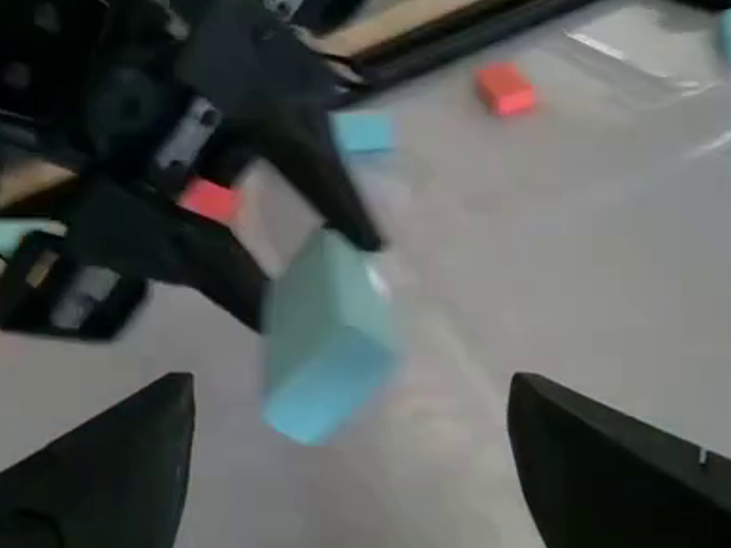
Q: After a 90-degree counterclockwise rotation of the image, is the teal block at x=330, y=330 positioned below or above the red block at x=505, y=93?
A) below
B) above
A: A
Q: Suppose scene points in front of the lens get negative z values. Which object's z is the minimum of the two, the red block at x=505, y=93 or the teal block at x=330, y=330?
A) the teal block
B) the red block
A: B
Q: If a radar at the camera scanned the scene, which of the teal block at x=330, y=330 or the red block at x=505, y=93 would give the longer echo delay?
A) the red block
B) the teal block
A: A
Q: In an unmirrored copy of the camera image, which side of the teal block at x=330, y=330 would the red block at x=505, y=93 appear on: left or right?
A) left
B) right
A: B
